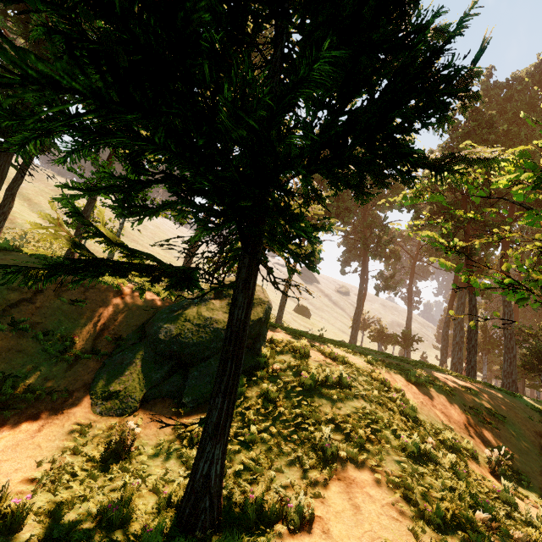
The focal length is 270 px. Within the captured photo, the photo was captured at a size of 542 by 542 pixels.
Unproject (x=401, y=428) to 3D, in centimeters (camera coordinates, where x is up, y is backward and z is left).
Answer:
(-424, -731, -353)

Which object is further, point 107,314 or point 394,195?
point 394,195

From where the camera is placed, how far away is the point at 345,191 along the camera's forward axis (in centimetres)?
2983

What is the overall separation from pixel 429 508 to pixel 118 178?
7.21 m

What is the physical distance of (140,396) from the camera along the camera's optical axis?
285 inches

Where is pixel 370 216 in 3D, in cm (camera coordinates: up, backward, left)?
(747, -3706, -1361)

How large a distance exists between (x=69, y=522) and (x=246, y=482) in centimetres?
293

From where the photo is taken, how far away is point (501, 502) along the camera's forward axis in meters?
6.66

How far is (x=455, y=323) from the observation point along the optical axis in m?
28.4

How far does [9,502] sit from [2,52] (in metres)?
5.62

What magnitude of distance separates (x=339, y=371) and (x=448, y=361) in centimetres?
8858

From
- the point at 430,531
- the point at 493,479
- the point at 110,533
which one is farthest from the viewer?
the point at 493,479

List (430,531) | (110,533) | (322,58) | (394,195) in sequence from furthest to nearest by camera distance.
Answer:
(394,195) → (430,531) → (110,533) → (322,58)

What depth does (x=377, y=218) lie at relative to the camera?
3897cm

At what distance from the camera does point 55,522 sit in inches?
150

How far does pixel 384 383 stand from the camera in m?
10.2

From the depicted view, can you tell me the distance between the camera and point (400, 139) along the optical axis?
4906 mm

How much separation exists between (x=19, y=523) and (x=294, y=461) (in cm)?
459

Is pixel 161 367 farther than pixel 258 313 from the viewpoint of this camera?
No

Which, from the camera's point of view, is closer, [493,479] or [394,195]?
[493,479]

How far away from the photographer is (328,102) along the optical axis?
412 centimetres

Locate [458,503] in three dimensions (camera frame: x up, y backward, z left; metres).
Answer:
(-4.39, -5.12, -3.54)

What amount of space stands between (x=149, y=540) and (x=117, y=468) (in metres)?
2.02
